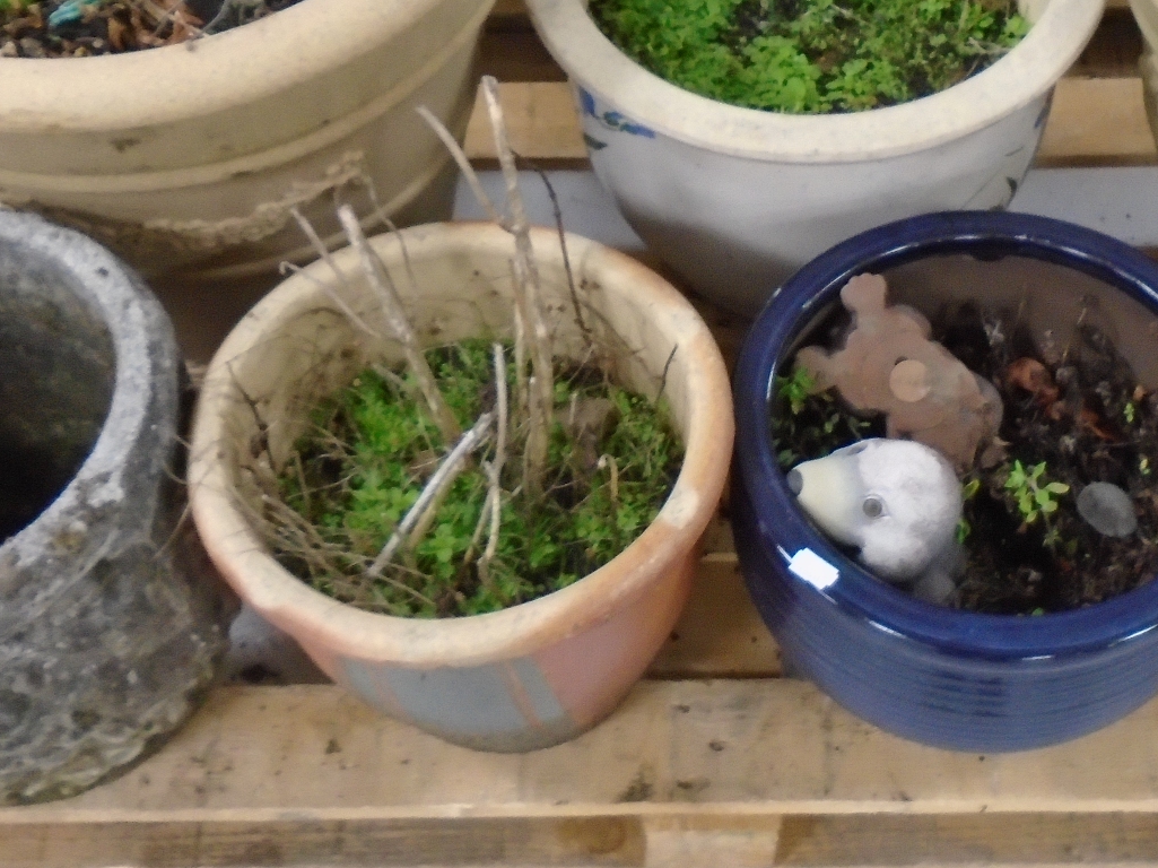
real distance the grey animal figurine at (888, 511) to the blue glazed ceramic pot at (951, 642) (centimetres) ... 9
direct distance the spot at (1154, 847)–the wooden pallet at (750, 780) (centimetres) ... 29
distance the spot at (64, 541) to the spot at (951, 279) (centimetres) ... 56
